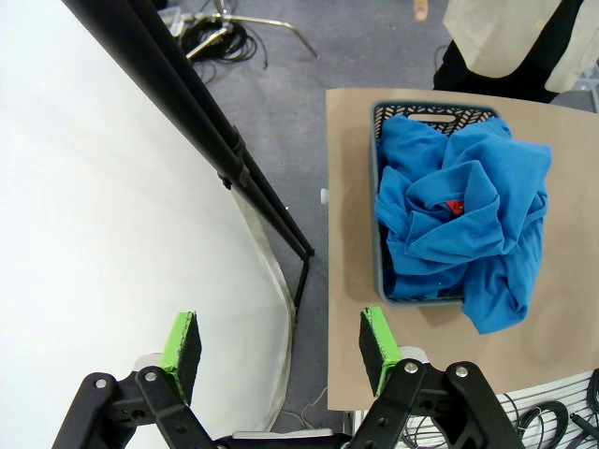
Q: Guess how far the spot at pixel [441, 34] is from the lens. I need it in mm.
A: 1589 mm
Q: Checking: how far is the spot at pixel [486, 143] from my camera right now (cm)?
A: 35.0 cm
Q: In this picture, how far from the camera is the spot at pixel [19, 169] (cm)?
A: 29.6 cm
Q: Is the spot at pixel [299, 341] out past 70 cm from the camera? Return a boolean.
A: true
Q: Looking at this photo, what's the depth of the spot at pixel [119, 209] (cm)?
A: 50.8 cm
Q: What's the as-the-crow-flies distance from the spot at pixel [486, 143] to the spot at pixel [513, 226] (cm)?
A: 10.2 cm
